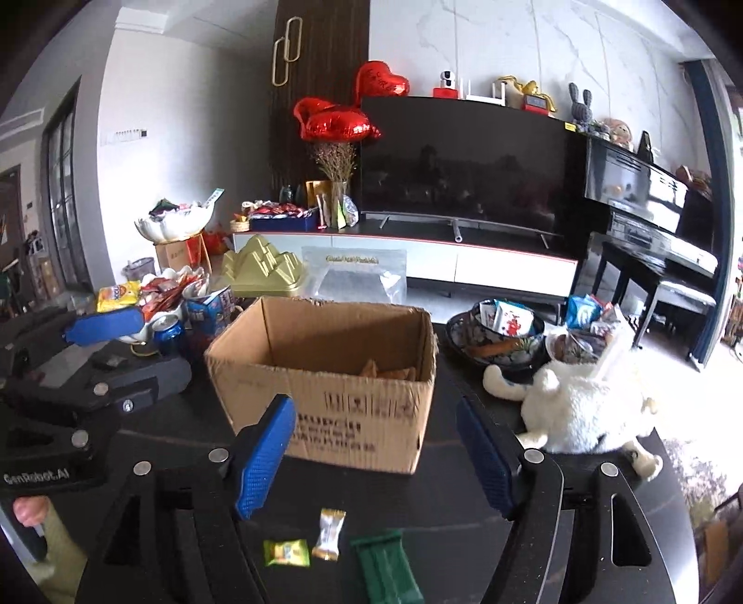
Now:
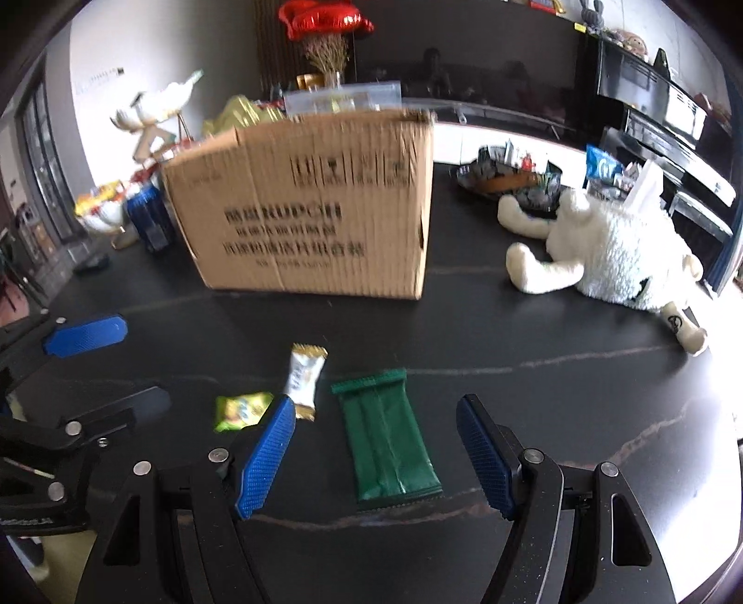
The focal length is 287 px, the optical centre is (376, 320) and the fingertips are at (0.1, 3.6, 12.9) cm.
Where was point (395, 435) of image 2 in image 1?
[394, 572]
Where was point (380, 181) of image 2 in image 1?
[391, 415]
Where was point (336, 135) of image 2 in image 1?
[361, 385]
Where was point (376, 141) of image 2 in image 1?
[391, 393]
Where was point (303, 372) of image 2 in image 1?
[330, 530]
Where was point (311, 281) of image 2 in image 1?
[332, 458]
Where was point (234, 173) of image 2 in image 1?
[276, 388]
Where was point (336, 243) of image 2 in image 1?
[355, 443]
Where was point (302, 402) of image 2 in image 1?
[329, 548]
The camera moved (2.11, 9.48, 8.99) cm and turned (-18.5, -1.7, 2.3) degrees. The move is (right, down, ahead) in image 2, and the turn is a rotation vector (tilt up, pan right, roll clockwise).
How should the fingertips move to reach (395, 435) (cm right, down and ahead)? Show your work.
Match in image 1: (394, 572)
Lens distortion: too large to triangulate
Depth by eye ≈ 17.1 cm
Right of the camera ≈ 1.2 cm
Down from the camera ≈ 7.3 cm
Offset = (right, down, depth) − fingertips = (1.2, 7.3, 17.1) − (0.1, 3.6, 12.9) = (1.1, 3.7, 4.2) cm
Between the fingers? no
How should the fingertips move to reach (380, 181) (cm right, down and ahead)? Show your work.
Match in image 1: (391, 415)
Lens distortion: too large to triangulate
Depth by eye ≈ 17.6 cm
Right of the camera ≈ 0.3 cm
Down from the camera ≈ -9.2 cm
Offset = (right, down, depth) − fingertips = (0.3, -9.2, 17.6) − (0.1, 3.6, 12.9) = (0.2, -12.8, 4.7) cm
Between the fingers? no
